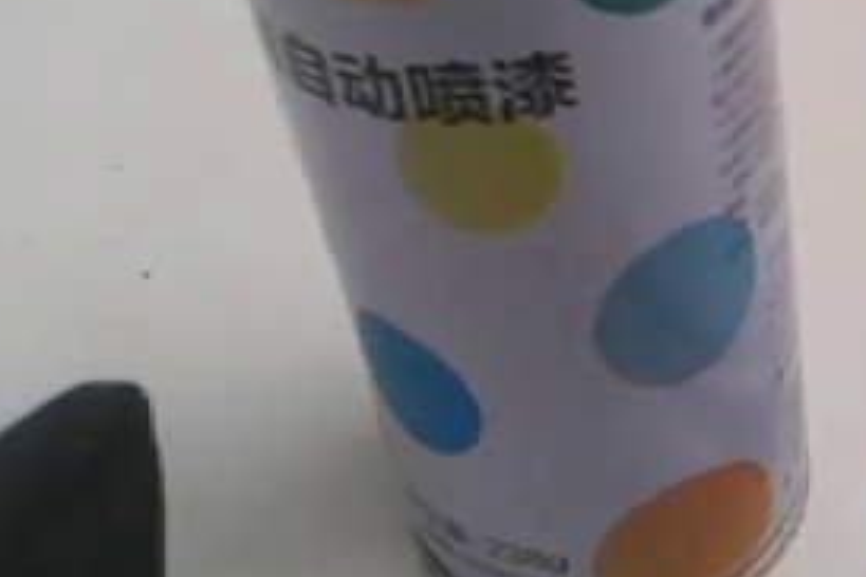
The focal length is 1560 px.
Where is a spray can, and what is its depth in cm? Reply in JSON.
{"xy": [502, 77], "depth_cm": 15.1}
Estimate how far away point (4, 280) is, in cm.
28.4
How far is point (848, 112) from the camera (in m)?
0.299
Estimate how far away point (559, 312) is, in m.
0.172
